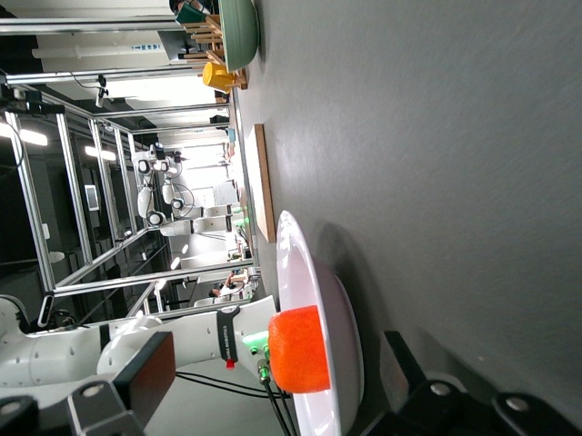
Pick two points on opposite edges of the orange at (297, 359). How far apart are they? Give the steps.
Actual span ~ 6.4 cm
Edges: (291, 309), (302, 392)
Span in pixels = sqrt((302 - 291)**2 + (392 - 309)**2) = 84 px
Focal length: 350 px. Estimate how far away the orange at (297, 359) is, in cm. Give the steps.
Depth = focal length * actual span / span in pixels = 350 * 6.4 / 84 = 26.7 cm
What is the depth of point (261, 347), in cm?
78.8
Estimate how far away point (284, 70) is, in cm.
39.6
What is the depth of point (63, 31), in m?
1.295
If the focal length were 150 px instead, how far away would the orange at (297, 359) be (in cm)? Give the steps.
Depth = focal length * actual span / span in pixels = 150 * 6.4 / 84 = 11.4 cm
